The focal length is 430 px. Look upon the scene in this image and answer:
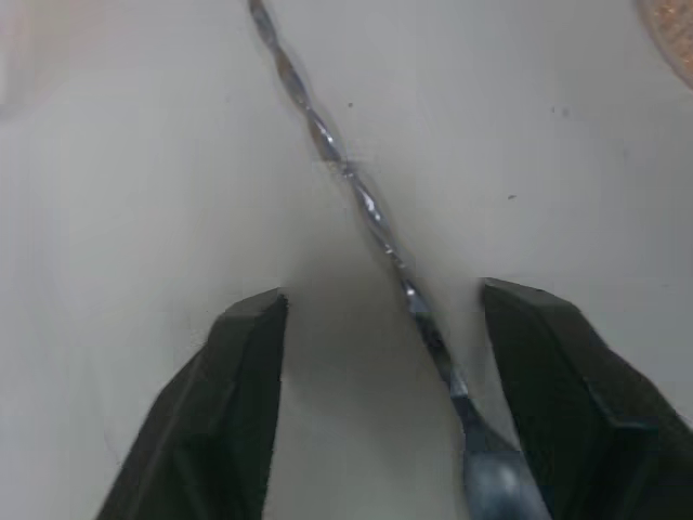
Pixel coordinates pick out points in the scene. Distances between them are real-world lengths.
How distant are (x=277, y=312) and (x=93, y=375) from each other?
0.055 metres

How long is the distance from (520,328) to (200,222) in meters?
0.077

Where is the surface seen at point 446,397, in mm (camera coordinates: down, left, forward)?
(32, -22, 96)

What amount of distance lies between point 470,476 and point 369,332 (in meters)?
0.038

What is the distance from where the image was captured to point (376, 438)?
0.094m

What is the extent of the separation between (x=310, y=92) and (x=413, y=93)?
2.6 cm

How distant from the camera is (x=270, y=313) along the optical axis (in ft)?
0.265

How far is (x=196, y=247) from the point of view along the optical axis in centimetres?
10.5

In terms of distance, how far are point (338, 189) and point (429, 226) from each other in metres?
0.024

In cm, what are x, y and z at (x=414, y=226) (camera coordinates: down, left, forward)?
(-0.7, -1.5, 10.2)

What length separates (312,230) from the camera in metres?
0.104

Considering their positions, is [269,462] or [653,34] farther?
[653,34]

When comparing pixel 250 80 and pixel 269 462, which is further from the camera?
pixel 250 80

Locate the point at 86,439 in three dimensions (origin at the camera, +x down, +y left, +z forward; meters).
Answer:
(0.045, 0.065, 0.101)

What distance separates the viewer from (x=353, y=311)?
0.101 meters

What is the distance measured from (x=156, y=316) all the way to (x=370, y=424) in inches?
2.27

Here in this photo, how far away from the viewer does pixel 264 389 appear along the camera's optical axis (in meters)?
0.077

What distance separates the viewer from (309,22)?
0.109 m

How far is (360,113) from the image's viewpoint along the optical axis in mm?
106

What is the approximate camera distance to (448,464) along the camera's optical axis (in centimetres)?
9.3
